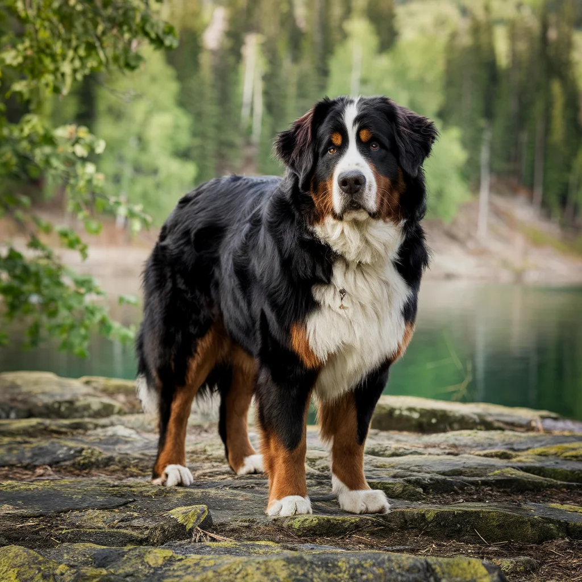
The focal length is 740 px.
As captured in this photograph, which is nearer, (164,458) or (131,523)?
(131,523)

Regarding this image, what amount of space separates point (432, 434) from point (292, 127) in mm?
2818

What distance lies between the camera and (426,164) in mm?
3809

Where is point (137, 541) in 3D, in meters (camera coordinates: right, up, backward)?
(-0.56, -0.91, -2.69)

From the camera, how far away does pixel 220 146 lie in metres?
35.4

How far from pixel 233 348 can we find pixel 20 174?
12.3 ft

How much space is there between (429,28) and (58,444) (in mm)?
47219

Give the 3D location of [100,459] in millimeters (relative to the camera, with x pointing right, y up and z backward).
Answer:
(-1122, -991, -4379)

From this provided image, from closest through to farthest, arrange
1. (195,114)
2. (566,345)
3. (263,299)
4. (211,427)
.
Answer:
(263,299) → (211,427) → (566,345) → (195,114)

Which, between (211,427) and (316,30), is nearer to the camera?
(211,427)

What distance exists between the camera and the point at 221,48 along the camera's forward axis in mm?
39344

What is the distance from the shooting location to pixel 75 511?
3053 millimetres

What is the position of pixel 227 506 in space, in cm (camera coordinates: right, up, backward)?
(-28, -96, -331)

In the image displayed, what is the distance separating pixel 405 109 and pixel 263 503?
1990 millimetres

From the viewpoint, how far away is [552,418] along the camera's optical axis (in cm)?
686

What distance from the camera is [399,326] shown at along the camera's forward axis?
3.47m

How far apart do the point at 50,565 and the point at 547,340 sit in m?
14.8

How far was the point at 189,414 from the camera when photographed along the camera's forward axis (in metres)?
4.21

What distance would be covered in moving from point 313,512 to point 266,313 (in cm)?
92

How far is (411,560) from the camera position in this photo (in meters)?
2.30

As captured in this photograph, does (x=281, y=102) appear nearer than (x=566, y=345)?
No

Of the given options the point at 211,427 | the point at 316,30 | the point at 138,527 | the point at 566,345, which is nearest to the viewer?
the point at 138,527

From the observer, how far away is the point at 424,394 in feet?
34.9
